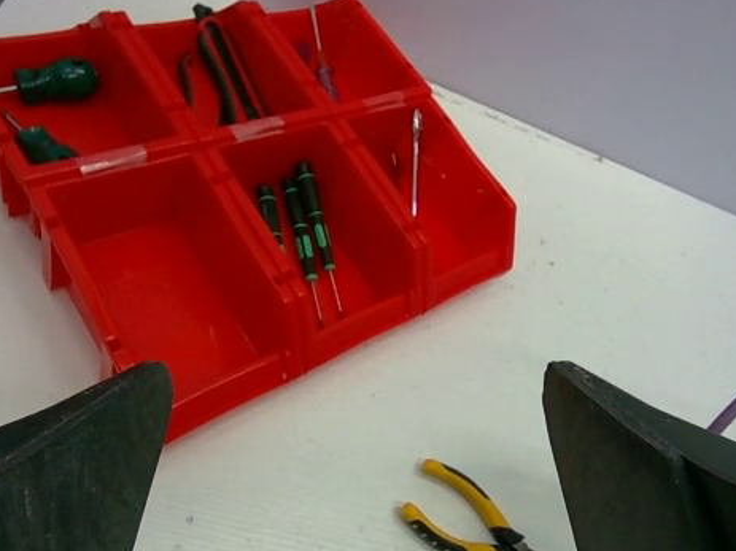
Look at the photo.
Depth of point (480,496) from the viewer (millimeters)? About 459mm
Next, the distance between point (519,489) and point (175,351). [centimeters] About 28.8cm
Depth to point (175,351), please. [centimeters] About 44.0cm
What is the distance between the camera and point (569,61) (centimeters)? About 69.3cm
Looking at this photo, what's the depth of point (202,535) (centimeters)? About 38.7cm
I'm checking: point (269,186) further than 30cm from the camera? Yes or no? Yes
